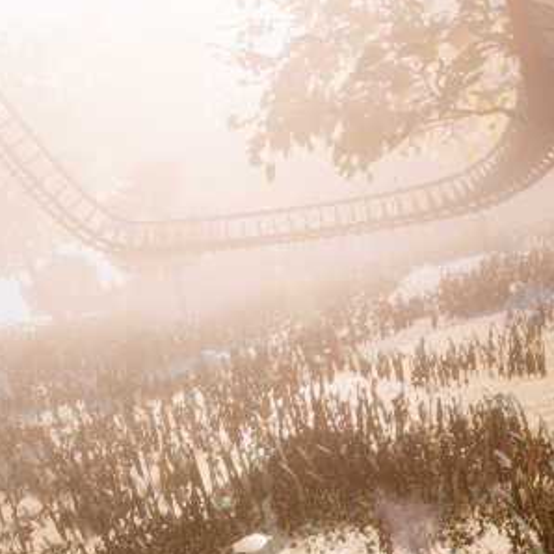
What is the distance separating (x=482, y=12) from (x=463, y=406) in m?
8.35

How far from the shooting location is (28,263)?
5490 cm

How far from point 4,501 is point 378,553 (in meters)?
10.5

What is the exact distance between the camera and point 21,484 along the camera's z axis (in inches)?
623

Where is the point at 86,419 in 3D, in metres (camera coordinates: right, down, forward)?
(-6.29, 4.90, 20.25)

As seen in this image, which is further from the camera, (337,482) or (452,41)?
(452,41)

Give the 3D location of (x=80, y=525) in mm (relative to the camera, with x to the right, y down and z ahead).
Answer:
(-3819, 4902, 11446)

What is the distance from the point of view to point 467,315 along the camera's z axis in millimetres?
23228

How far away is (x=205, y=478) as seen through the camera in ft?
43.8

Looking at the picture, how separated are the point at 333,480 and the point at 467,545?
382cm

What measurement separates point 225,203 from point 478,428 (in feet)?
221

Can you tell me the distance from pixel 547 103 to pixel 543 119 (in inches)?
71.6

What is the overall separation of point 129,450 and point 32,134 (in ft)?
69.8

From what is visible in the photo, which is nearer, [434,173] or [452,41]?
[452,41]

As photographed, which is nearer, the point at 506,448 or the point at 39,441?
the point at 506,448

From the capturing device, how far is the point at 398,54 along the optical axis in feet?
43.9

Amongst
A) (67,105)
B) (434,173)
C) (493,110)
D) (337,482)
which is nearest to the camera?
(337,482)

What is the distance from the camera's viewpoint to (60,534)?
1186 centimetres

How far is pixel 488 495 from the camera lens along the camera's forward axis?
9.30m

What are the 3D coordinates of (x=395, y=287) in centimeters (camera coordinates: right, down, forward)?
(739, 82, 3666)

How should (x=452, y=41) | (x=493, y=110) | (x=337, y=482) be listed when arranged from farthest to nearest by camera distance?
(x=493, y=110)
(x=452, y=41)
(x=337, y=482)

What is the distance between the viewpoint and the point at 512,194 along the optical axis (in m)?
27.4

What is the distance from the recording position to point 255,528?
1015 centimetres
